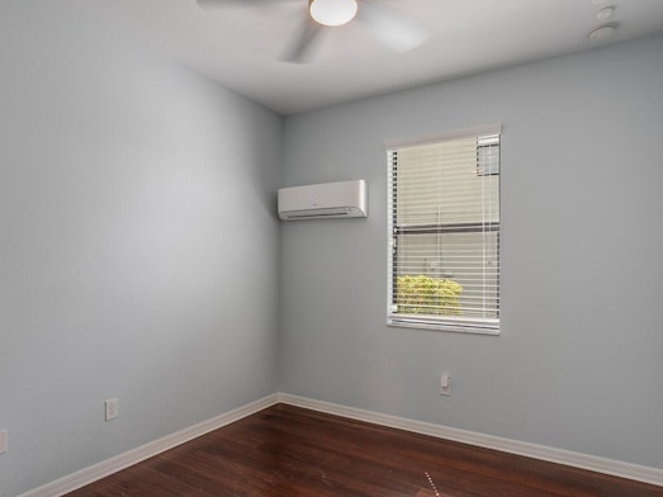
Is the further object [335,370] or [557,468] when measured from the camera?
[335,370]

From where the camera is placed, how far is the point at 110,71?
8.18 ft

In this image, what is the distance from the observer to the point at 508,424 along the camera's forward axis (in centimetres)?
279

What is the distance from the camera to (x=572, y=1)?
2.18 meters

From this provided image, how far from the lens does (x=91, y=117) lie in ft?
7.85

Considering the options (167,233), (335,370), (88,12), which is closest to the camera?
(88,12)

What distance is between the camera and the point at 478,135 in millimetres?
2989

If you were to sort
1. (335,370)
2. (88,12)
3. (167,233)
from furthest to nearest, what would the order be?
(335,370)
(167,233)
(88,12)

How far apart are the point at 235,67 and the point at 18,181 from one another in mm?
1586

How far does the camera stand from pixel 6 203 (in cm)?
201

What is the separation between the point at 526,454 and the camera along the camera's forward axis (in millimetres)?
2712

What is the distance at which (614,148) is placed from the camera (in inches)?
101

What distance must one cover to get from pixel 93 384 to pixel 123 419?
32 cm

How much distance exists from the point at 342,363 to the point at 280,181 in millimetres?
1742

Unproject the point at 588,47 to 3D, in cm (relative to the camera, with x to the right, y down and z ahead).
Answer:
(159, -124, 262)

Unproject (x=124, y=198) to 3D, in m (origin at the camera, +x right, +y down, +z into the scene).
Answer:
(-1.27, -0.31, 2.56)

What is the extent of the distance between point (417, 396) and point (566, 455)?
3.25ft

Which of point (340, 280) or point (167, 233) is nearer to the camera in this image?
point (167, 233)

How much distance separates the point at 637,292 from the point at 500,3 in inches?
71.2

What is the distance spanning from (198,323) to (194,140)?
1.34 metres

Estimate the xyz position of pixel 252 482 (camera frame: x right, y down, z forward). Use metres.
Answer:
(-0.45, 1.32, 2.34)

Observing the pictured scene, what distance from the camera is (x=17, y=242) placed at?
2044 mm
